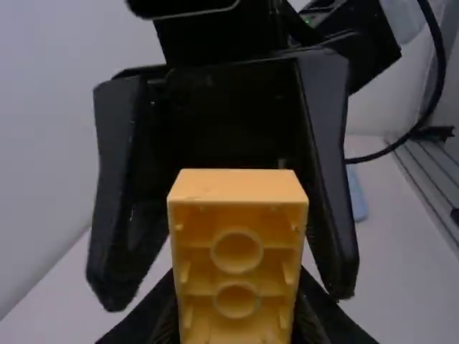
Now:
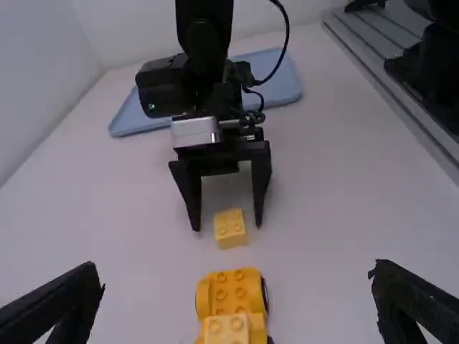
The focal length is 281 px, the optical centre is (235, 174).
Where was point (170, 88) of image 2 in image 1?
moved
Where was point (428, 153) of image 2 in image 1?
out of view
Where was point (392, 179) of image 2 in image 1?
out of view
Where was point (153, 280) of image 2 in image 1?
out of view
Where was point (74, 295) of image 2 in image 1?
on the gripper
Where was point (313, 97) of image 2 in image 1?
[377, 222]
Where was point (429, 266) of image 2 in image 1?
out of view
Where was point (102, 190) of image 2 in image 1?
hidden
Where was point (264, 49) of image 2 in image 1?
hidden
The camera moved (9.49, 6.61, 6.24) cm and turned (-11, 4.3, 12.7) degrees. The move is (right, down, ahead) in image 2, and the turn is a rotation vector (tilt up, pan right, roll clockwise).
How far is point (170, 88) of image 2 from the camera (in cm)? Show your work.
Same point in image 1: it moved, so can't triangulate
Estimated depth ~ 27.9 cm
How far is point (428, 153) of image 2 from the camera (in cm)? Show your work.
Same point in image 1: out of view, so can't triangulate
Estimated depth ~ 33.8 cm
